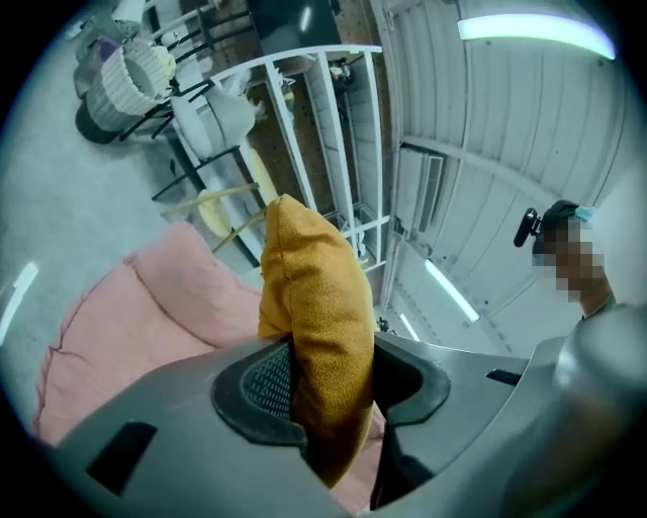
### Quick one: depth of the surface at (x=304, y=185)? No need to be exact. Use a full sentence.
The surface at (x=304, y=185) has a depth from the camera of 145 cm.

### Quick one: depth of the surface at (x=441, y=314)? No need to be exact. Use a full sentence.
The surface at (x=441, y=314) has a depth from the camera of 288 cm.

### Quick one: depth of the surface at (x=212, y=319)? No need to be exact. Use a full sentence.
The surface at (x=212, y=319) has a depth from the camera of 32 cm.

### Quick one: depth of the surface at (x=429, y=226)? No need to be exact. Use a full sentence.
The surface at (x=429, y=226) has a depth from the camera of 245 cm.

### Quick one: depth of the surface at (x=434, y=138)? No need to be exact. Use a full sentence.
The surface at (x=434, y=138) has a depth from the camera of 154 cm.

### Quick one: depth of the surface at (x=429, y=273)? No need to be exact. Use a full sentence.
The surface at (x=429, y=273) has a depth from the camera of 293 cm.

